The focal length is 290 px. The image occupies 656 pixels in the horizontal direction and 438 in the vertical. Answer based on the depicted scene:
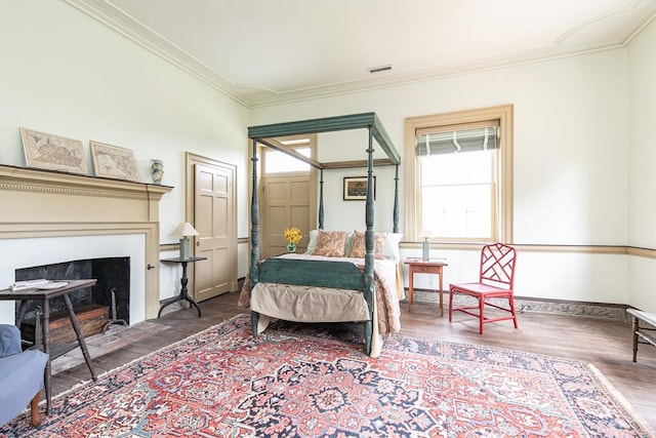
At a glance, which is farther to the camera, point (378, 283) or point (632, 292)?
point (632, 292)

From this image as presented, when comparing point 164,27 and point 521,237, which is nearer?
point 164,27

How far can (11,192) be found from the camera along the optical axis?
2393 millimetres

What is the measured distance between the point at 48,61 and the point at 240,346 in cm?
322

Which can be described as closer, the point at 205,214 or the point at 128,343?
the point at 128,343

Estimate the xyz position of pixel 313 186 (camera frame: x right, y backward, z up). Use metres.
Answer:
(-0.26, -5.07, 0.57)

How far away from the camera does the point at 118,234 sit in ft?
10.6

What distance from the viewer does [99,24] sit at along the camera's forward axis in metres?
3.11

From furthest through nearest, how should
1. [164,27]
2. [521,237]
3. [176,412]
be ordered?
[521,237], [164,27], [176,412]

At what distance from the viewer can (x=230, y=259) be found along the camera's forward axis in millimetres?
4973

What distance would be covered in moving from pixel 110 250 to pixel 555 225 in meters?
5.42

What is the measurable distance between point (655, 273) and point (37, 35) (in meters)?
6.49

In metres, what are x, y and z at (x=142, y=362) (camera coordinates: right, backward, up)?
(-1.57, -2.46, -1.22)

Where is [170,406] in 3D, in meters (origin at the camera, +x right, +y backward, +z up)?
(-1.02, -1.88, -1.22)

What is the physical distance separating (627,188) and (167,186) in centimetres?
573

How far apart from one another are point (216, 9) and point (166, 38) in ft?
3.12

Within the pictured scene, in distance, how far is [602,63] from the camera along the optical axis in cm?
363

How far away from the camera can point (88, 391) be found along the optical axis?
6.66 ft

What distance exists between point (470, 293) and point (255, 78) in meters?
4.30

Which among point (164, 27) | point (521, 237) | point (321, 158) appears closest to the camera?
point (164, 27)

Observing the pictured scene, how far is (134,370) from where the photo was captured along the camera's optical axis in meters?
2.32

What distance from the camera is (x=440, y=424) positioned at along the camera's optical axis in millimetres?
1715

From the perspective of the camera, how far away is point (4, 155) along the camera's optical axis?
240 centimetres
